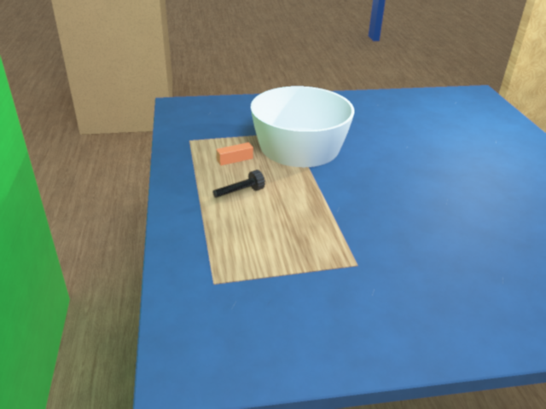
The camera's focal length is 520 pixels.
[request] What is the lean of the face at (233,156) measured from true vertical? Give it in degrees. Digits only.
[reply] 1
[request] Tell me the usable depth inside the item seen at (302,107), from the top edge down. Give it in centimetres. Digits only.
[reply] 8.9
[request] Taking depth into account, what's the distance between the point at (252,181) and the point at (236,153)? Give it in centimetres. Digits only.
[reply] 11.0
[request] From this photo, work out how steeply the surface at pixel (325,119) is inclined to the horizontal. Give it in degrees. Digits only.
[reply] 75
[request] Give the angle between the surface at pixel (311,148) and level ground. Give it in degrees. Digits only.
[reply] 77
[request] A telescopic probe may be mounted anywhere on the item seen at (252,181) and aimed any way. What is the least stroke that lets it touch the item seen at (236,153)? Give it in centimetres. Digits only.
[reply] 8.3
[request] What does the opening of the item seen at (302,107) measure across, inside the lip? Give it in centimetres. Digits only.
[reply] 20.3
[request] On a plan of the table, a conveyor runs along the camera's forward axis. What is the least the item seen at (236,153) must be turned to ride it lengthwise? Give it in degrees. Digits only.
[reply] 64
